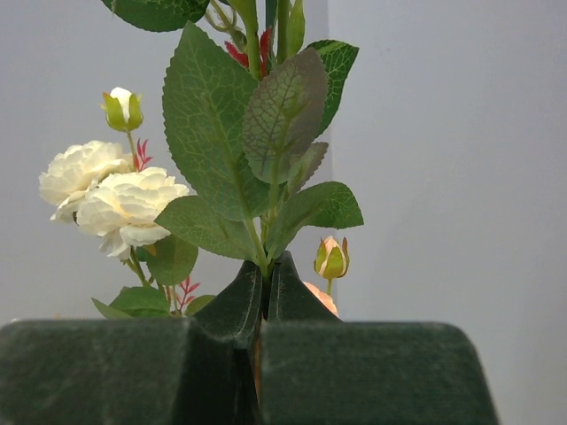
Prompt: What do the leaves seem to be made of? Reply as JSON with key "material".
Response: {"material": "fabric or plastic, like artificial leaves"}

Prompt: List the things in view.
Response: White blooms, buds, green leaves, stems, dark gripper jaws, plain wall

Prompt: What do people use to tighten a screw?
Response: A screwdriver

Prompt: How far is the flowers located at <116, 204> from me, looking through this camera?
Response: 21 cm

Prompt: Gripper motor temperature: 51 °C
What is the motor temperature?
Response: The gripper motor temperature is 51 °C.

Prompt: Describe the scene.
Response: Two dark gripper jaws are at the bottom of the view, with a leafy green stem rising in front of them. Cream-white blooms and a bud are on the left, and a peach-coloured bud is to the right of the stem. The background is a plain pale grey wall.

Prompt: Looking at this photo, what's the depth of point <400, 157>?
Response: 44 cm

